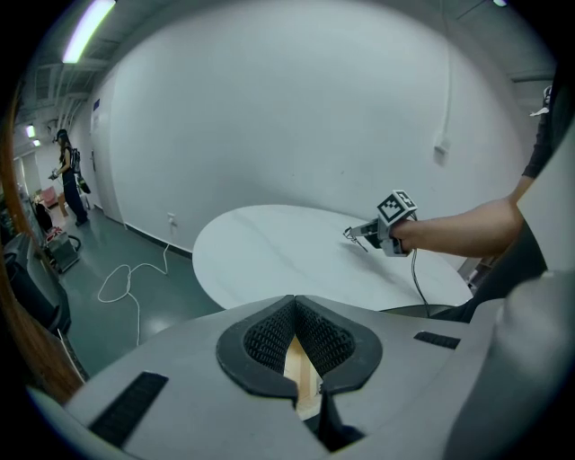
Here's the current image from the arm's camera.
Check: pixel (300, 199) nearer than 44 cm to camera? no
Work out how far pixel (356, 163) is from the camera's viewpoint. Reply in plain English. The camera is separated from pixel (356, 163) by 62.0 cm.
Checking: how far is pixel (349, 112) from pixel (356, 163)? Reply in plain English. Pixel (349, 112) and pixel (356, 163) sit about 25.8 cm from each other.
